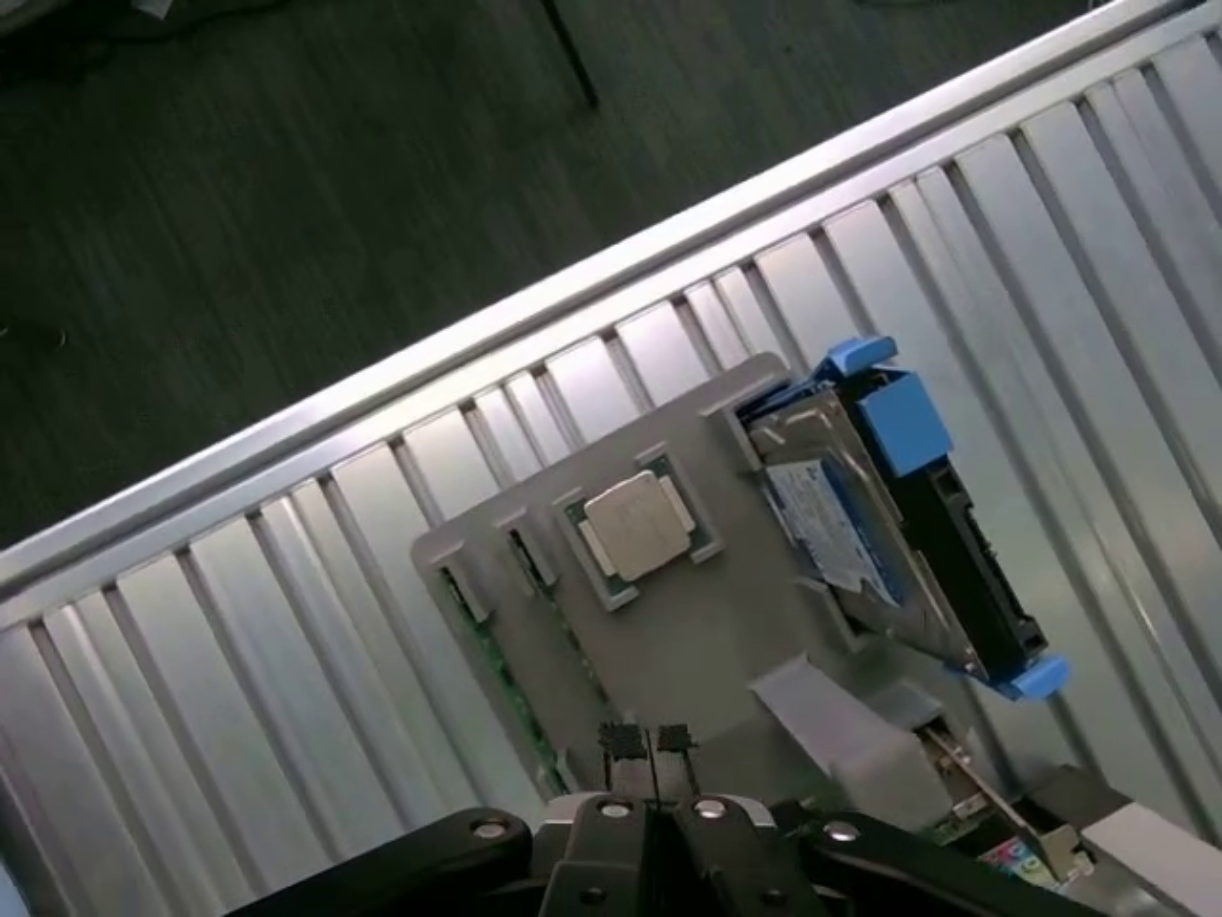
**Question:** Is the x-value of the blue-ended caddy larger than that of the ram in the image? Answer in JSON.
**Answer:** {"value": "yes"}

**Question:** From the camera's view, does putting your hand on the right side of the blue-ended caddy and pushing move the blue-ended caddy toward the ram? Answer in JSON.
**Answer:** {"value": "yes"}

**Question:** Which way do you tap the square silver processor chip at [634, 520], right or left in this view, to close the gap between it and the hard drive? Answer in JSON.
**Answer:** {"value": "right"}

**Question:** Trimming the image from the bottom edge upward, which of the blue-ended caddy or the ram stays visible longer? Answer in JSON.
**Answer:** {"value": "the blue-ended caddy"}

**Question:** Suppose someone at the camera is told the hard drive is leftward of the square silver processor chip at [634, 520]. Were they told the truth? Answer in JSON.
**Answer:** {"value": "no"}

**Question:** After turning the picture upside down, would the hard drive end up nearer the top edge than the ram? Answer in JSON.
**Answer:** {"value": "no"}

